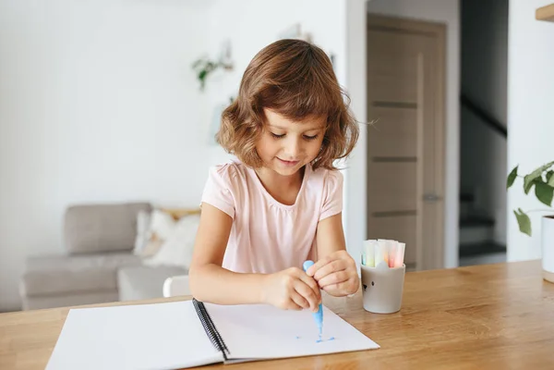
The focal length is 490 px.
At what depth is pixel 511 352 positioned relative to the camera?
73cm

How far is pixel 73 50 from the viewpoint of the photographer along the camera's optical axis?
4.18m

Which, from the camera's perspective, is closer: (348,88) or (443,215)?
(348,88)

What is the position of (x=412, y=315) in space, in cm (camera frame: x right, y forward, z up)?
(25, 90, -24)

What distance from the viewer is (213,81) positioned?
438cm

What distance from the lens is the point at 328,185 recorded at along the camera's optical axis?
3.95ft

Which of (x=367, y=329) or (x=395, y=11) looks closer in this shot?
(x=367, y=329)

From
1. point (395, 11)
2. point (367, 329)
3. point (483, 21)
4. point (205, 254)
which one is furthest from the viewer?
point (483, 21)

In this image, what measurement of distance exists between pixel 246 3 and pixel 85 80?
156 centimetres

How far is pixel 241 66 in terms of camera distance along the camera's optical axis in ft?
12.5

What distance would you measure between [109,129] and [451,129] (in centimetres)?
280

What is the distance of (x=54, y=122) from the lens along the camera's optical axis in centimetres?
413

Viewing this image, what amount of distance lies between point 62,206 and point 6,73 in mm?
1158

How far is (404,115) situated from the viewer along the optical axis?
3262mm

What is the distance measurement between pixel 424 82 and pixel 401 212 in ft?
2.87

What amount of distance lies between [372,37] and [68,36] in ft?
8.48

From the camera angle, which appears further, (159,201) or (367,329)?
(159,201)

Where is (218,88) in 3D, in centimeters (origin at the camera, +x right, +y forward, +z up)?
(-51, 433, 84)

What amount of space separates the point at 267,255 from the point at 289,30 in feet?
6.74

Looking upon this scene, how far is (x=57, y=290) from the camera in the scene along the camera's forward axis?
342cm

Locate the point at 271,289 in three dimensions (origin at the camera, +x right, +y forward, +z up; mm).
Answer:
(-8, 798, -167)

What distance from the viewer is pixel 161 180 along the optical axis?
14.8 ft

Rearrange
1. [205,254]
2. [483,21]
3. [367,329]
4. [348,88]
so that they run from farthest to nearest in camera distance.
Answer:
1. [483,21]
2. [348,88]
3. [205,254]
4. [367,329]
